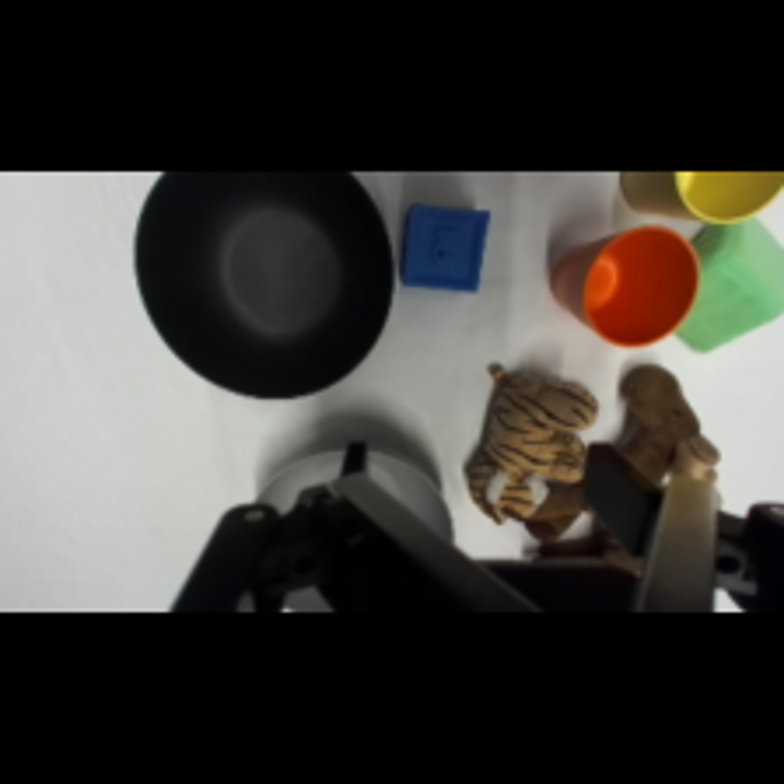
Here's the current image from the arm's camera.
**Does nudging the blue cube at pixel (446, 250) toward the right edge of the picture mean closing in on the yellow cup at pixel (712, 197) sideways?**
Yes.

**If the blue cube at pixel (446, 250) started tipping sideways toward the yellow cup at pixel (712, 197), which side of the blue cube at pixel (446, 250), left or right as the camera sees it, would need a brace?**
Right.

